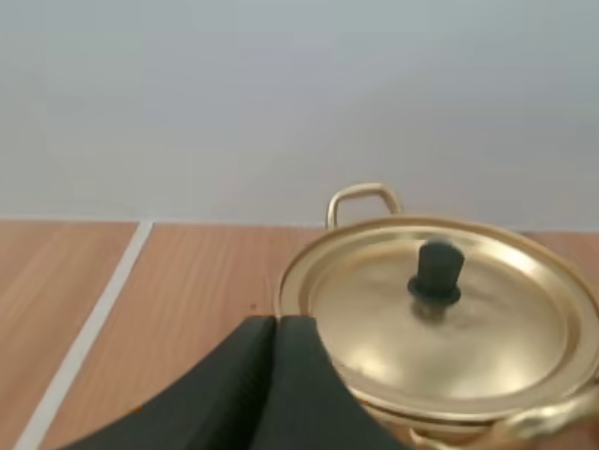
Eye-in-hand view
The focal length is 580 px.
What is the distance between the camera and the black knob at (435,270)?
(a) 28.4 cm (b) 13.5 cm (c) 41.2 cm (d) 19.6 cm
(a)

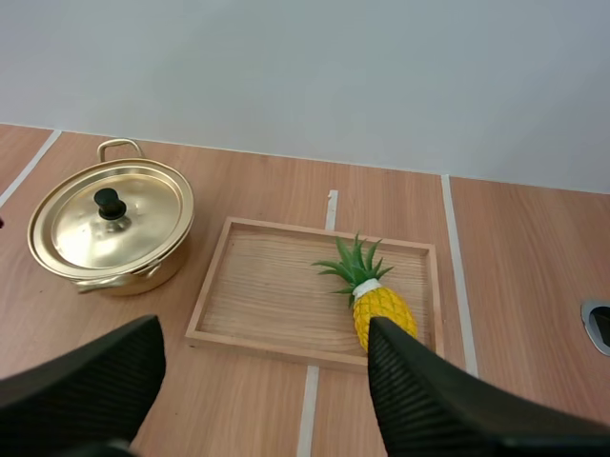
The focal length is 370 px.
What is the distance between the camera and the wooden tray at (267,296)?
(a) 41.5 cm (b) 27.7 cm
(a)

